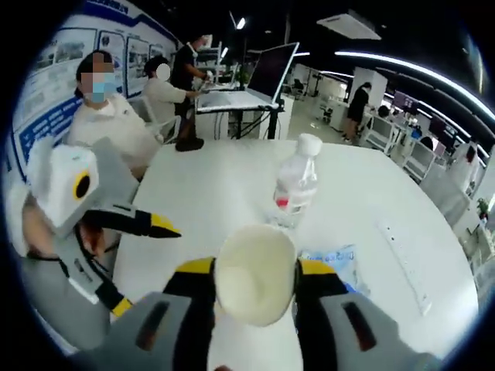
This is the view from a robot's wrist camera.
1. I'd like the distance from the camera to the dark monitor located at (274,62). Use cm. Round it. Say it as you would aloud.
Forty-seven centimetres
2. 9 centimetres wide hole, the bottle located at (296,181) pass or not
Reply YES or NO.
YES
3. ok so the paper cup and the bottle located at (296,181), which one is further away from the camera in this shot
The bottle
